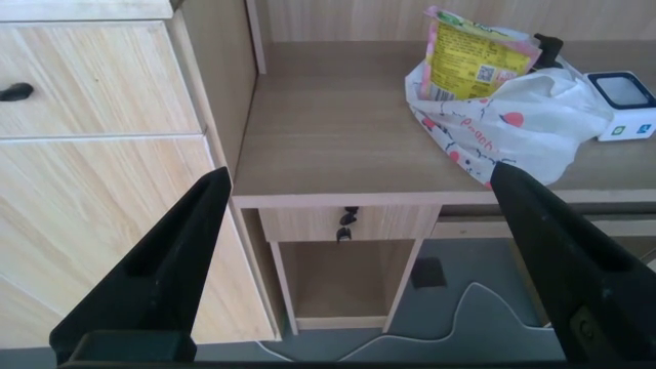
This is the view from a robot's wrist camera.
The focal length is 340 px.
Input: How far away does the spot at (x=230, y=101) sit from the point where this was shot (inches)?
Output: 18 in
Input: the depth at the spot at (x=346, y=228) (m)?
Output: 0.54 m
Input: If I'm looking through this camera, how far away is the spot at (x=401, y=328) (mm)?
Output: 1010 mm
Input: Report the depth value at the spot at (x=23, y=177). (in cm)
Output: 42 cm
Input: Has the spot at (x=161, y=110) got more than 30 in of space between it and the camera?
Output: Nope
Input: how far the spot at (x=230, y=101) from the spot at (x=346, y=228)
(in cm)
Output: 26 cm
